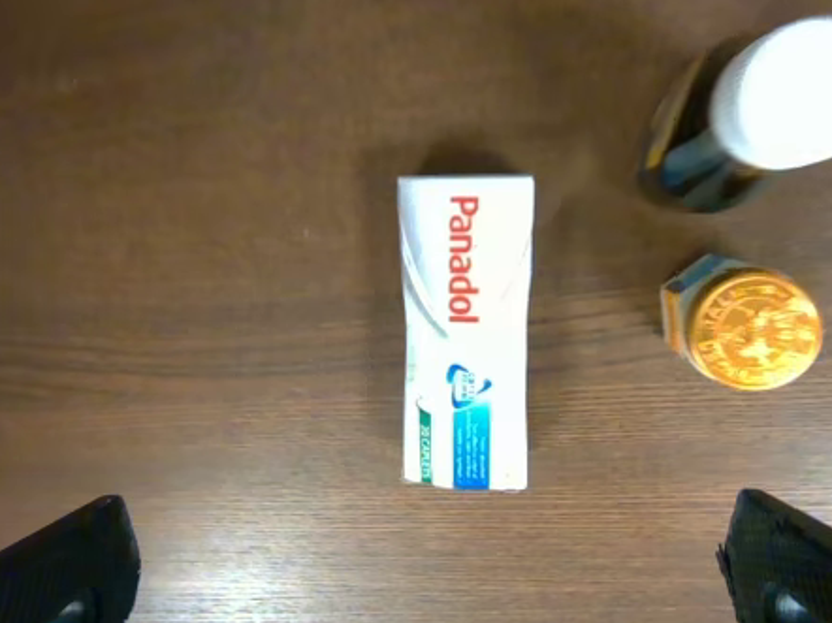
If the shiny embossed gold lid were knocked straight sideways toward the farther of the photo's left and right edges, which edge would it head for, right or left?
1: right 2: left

2: left

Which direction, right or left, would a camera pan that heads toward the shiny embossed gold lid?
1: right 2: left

1: right

